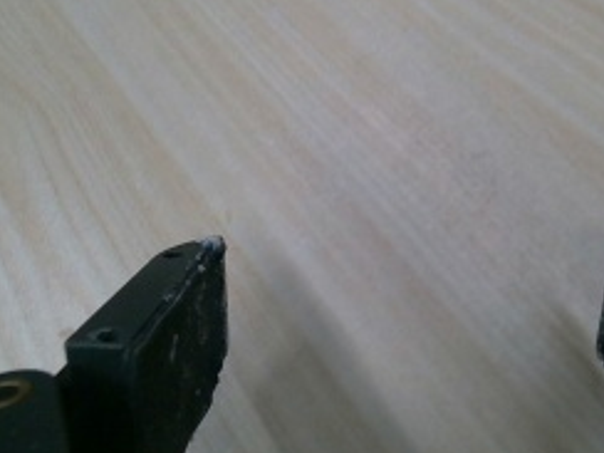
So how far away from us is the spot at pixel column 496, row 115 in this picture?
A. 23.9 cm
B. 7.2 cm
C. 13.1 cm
C
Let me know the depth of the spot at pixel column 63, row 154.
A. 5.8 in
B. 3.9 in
A
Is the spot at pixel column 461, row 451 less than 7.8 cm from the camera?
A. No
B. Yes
A
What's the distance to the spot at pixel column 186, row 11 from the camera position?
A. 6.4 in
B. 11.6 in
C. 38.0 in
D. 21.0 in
A
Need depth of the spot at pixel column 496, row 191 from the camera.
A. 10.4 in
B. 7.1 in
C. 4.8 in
C
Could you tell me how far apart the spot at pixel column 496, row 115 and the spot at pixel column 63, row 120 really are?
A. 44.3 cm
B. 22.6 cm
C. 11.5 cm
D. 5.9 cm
C
